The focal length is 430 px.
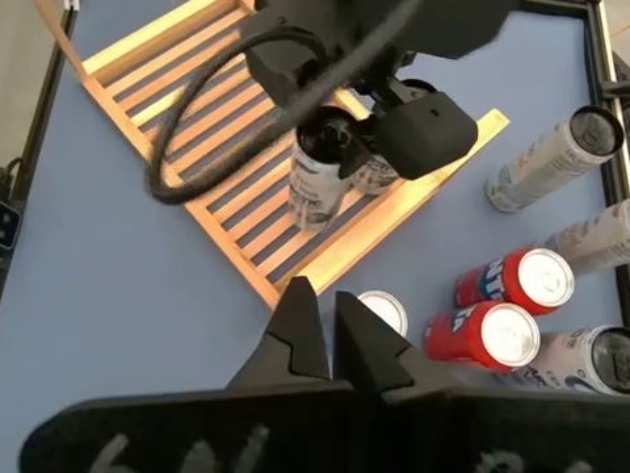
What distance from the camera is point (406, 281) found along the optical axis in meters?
0.506

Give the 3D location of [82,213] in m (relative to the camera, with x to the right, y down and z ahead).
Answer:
(-0.269, -0.026, 0.469)

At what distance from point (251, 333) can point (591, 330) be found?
32.4 centimetres

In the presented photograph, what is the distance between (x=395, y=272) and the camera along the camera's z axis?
50.8 centimetres

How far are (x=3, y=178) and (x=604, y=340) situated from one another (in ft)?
2.016

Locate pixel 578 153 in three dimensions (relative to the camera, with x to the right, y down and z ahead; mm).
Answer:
(251, -80, 414)

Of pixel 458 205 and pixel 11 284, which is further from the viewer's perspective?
pixel 458 205

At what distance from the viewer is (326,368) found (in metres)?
0.065

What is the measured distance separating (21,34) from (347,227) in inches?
65.75

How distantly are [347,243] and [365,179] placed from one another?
0.184 meters

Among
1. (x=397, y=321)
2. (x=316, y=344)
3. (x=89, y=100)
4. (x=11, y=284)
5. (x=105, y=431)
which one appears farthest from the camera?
(x=89, y=100)

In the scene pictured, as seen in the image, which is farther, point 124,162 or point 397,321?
point 124,162

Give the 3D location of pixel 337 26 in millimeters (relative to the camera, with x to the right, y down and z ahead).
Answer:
(12, -117, 235)

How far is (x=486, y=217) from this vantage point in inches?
21.66

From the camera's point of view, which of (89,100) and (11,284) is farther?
(89,100)

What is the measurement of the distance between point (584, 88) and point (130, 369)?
0.708 metres

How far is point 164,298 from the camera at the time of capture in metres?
0.453

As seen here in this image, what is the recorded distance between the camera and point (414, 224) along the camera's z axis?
0.531 meters

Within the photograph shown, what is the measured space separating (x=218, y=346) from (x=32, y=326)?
195 mm

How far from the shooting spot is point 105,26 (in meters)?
0.553

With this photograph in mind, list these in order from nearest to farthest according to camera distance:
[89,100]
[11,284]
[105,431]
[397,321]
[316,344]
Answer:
[105,431], [316,344], [397,321], [11,284], [89,100]

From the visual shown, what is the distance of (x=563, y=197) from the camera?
1.899ft

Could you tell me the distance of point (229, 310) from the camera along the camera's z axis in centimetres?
46.0
